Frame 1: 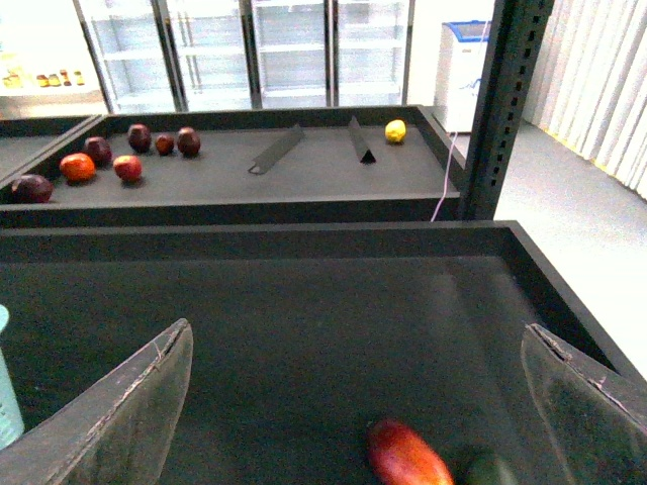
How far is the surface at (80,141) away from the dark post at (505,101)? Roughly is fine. 128 cm.
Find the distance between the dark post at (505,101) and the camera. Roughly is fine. 68 cm.
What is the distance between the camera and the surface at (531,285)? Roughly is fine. 69 cm.
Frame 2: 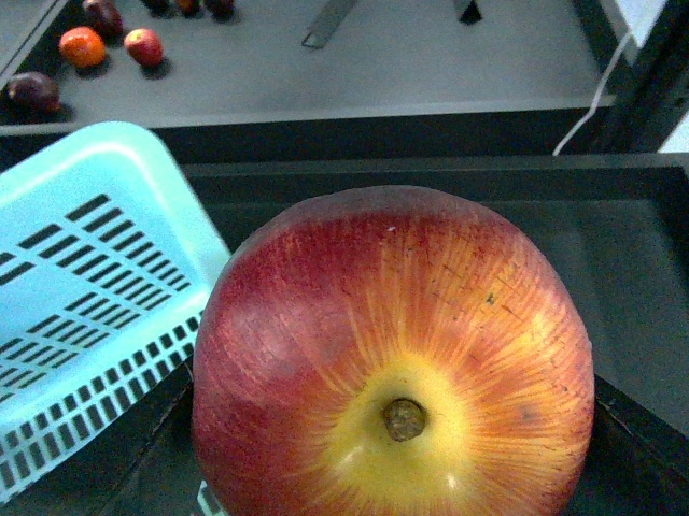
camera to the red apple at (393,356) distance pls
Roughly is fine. 6 cm.
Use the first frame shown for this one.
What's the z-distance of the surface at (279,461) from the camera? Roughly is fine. 47 cm.
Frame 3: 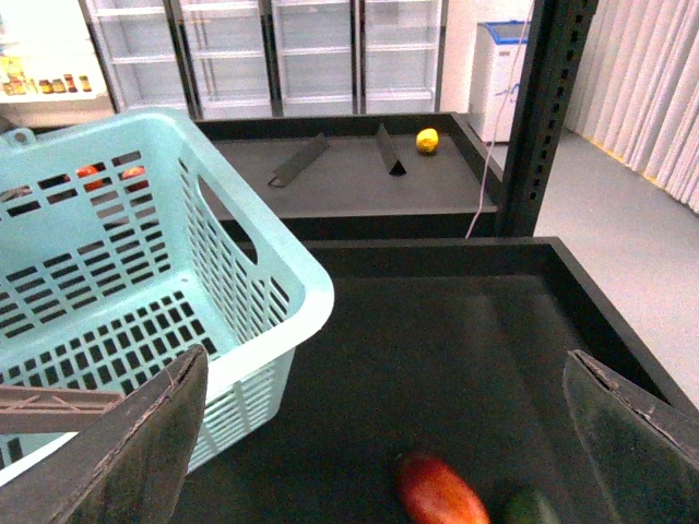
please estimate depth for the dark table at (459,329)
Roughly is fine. 70 cm.
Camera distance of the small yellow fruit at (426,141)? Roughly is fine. 131 cm.
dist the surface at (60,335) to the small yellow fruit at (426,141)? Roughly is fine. 110 cm.
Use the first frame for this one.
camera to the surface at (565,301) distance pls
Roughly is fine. 60 cm.
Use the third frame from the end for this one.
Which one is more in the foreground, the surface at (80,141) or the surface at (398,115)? The surface at (80,141).
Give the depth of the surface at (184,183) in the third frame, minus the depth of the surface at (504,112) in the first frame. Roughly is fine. -28 cm.
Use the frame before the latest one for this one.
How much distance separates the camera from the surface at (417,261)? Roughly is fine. 6 cm.
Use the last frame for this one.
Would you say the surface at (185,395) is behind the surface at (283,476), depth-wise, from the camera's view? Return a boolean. False
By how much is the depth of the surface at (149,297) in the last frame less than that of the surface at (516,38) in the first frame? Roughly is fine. 15 cm.
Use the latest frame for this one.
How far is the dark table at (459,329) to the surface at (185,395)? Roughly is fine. 65 cm.
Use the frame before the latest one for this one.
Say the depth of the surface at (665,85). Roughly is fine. 52 cm.
